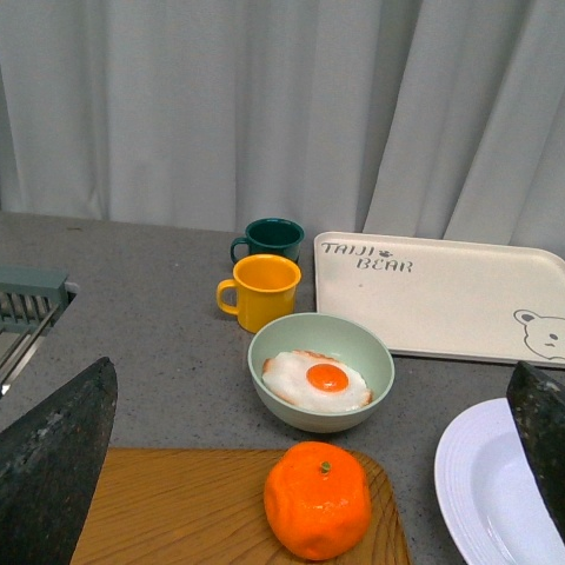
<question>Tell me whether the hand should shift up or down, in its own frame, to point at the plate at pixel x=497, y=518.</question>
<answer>down</answer>
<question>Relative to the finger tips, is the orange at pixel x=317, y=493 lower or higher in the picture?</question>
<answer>Lower</answer>
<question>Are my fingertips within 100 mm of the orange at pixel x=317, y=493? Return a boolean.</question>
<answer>False</answer>
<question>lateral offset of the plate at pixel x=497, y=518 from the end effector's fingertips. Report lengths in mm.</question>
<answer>right 170</answer>
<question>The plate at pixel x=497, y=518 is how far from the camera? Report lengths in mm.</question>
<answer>361</answer>
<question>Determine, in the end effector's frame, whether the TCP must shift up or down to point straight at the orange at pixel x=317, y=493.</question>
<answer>down</answer>
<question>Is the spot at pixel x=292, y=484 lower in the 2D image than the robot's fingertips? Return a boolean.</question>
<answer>True</answer>
